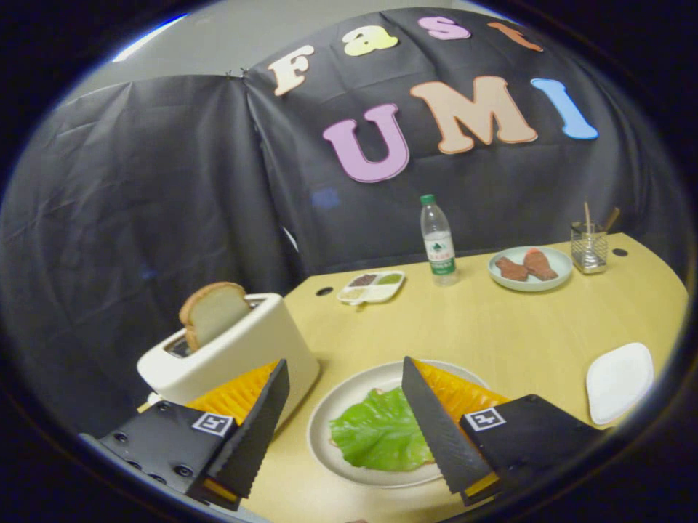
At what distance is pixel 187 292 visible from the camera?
26.32 inches

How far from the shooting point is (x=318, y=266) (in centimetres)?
106.9

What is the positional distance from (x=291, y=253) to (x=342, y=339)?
2.233 feet

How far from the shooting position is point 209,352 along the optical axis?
7.80 inches

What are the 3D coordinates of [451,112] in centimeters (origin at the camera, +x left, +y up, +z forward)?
(-35.5, 60.6, 62.3)

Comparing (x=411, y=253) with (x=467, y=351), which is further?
(x=411, y=253)

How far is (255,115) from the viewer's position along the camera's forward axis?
0.922 meters

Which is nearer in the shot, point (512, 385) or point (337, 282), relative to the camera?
point (512, 385)

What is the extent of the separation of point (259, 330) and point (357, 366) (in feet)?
0.643

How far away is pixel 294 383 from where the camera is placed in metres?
0.297

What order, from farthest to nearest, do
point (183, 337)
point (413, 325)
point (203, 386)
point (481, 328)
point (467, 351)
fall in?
point (413, 325), point (481, 328), point (467, 351), point (183, 337), point (203, 386)

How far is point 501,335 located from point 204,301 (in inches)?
17.04

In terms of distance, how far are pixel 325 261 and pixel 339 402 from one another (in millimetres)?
839

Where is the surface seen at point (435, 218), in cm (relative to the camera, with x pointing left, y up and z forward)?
(-19.8, 11.6, 51.9)

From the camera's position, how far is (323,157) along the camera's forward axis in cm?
91.4

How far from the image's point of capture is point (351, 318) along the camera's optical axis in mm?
541

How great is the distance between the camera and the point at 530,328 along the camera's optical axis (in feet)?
0.991
